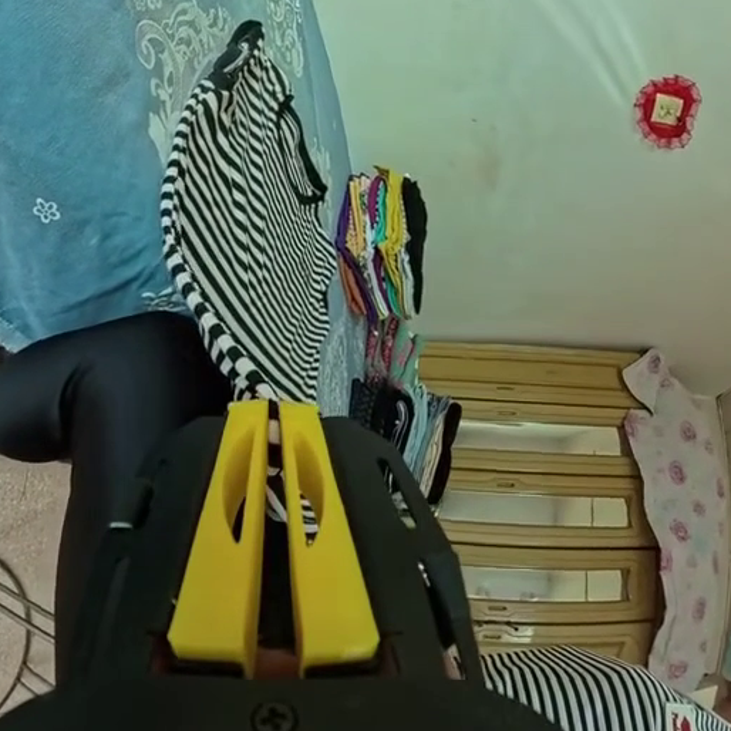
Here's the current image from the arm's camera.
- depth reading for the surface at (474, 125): 4.2 feet.
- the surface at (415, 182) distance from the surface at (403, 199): 0.3 feet.
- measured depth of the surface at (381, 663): 0.2 feet.
